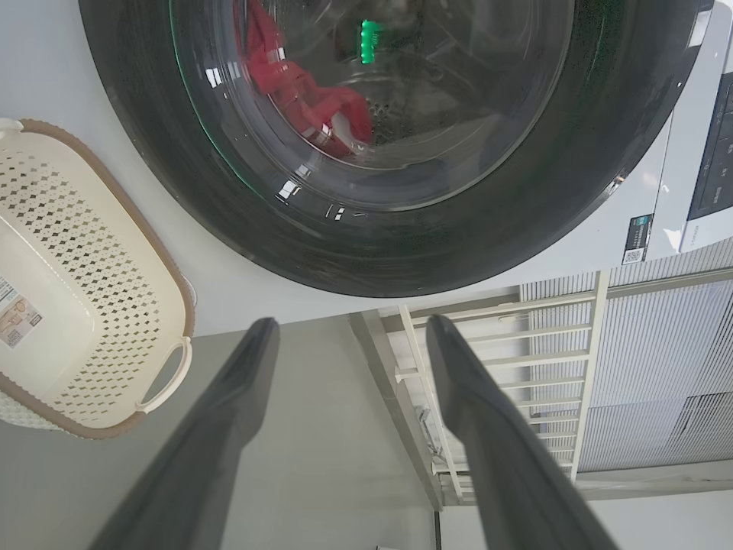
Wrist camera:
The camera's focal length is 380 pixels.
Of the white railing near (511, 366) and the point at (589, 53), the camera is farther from the white railing near (511, 366).
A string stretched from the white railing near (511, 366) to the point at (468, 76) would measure 148.0 cm.
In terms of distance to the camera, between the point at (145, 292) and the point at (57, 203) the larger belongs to the point at (145, 292).
